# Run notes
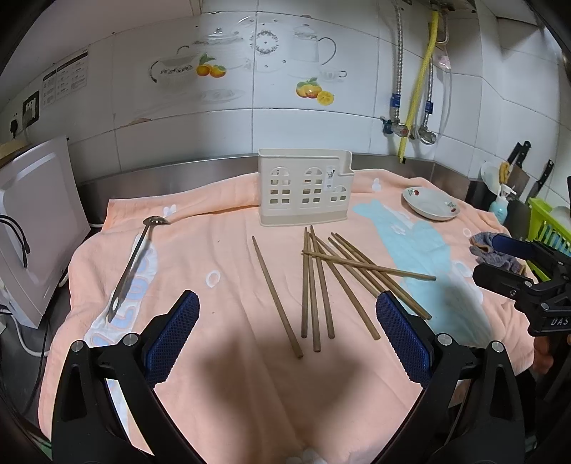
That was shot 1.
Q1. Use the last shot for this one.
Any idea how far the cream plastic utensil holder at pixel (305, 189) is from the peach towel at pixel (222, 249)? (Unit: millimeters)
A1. roughly 193 millimeters

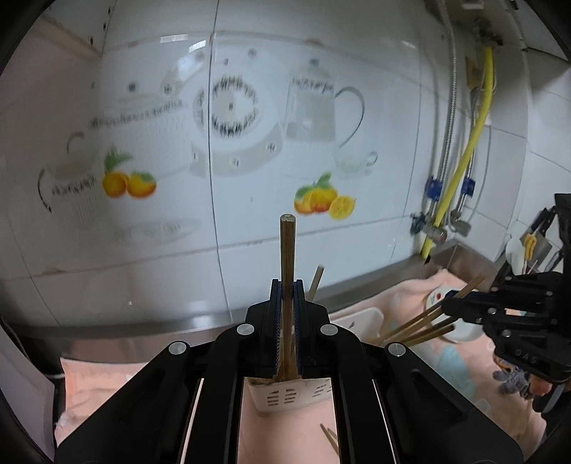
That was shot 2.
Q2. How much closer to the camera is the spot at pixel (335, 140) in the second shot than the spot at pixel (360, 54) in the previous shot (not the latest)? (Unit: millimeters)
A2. 148 millimeters

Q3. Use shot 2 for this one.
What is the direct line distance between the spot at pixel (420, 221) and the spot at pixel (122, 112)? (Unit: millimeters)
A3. roughly 507 millimeters

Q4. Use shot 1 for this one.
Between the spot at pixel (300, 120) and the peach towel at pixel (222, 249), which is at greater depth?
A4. the spot at pixel (300, 120)

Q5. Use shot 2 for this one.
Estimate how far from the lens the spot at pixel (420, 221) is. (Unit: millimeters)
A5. roughly 390 millimeters

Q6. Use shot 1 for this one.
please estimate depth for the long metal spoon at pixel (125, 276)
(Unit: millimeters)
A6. roughly 287 millimeters

